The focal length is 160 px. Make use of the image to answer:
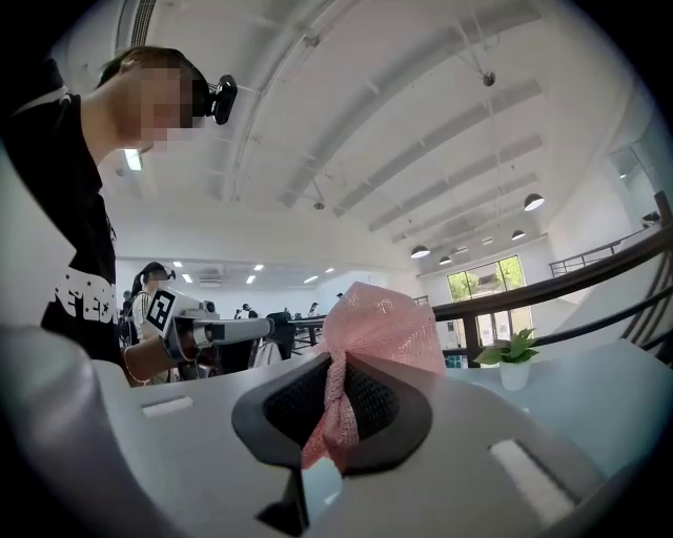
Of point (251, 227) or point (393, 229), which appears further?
point (393, 229)

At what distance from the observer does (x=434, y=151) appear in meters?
2.380

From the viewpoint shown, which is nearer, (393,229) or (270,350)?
(270,350)

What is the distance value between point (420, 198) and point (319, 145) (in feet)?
9.809

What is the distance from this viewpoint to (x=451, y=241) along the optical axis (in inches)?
208.50

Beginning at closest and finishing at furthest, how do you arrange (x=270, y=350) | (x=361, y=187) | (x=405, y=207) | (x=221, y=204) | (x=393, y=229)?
(x=270, y=350)
(x=221, y=204)
(x=361, y=187)
(x=405, y=207)
(x=393, y=229)

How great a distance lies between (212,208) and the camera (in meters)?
2.473

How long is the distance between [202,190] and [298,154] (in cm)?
183.5

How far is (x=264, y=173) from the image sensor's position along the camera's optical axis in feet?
7.944

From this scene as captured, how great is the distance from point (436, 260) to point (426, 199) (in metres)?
3.196

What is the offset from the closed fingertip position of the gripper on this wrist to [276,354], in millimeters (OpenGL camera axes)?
(-621, -840, -1442)

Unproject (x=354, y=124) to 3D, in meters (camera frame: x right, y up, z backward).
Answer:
(0.297, 2.136, -1.801)

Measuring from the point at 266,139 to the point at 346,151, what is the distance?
1.340m

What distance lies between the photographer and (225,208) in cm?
259.2

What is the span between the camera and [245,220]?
2.913 metres

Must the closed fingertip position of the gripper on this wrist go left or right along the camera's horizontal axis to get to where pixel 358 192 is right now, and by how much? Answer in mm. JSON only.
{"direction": "right", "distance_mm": 562}

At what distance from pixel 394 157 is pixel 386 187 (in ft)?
2.671

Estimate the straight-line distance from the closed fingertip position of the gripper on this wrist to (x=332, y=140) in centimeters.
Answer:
292.0

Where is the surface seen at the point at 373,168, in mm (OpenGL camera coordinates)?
(808, 2120, -2874)

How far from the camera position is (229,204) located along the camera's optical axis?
2.646 metres

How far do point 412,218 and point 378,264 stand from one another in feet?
6.117

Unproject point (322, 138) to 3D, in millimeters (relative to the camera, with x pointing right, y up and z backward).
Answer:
(-186, 2076, -2033)

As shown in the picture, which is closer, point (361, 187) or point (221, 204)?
point (221, 204)

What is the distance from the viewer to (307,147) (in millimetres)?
2142

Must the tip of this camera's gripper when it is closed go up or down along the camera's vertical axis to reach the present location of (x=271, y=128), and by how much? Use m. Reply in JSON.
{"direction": "up", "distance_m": 2.047}

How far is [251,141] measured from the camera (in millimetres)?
1646

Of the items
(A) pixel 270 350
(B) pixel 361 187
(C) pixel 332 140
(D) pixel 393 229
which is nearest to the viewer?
(A) pixel 270 350
